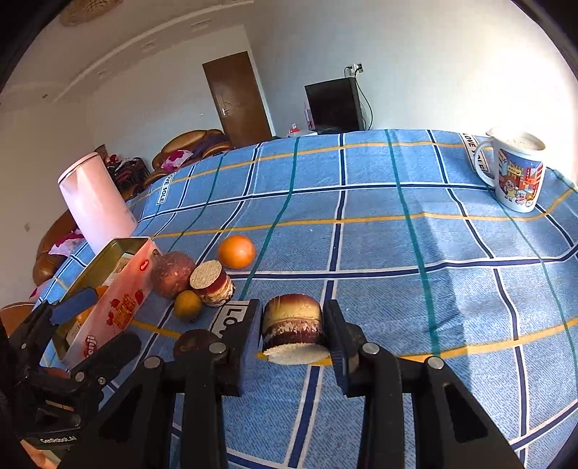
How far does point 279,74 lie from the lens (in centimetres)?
246.8

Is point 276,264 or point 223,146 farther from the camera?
point 223,146

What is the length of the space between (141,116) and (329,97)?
363.4 centimetres

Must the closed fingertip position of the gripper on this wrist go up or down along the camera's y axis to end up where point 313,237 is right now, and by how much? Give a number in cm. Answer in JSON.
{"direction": "up", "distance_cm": 4.8}

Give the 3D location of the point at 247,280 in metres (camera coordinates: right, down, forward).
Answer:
(-0.042, 0.031, 0.208)

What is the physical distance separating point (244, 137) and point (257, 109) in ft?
2.084

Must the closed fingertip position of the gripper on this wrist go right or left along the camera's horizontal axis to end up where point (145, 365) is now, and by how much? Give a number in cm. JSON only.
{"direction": "left", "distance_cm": 5.6}

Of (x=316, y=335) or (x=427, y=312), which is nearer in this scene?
(x=316, y=335)

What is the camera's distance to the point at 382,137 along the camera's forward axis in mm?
304

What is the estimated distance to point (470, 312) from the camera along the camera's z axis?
4.54 inches

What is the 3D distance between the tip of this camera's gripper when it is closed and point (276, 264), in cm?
9.0

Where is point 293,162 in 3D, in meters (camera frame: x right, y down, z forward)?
(0.003, -0.139, 0.341)

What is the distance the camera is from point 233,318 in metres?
0.176

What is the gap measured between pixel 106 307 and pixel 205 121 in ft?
14.292

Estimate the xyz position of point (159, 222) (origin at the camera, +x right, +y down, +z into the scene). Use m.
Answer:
(-0.267, -0.053, 0.388)

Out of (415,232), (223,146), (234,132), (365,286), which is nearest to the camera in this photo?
(365,286)

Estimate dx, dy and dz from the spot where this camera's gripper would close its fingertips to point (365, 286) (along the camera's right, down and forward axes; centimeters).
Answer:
(5.7, -0.6, 3.9)

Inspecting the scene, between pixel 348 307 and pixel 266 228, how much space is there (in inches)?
5.82

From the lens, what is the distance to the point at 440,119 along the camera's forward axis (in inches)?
33.04

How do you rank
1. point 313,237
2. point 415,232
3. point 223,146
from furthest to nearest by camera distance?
point 223,146
point 313,237
point 415,232

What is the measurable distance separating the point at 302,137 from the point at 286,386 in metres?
0.366

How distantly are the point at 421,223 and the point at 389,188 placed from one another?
8.9 cm

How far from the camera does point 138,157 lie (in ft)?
10.702

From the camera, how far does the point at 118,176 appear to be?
2.859 meters

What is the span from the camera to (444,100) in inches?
29.22

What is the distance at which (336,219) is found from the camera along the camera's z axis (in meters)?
0.247

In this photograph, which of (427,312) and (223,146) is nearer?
(427,312)
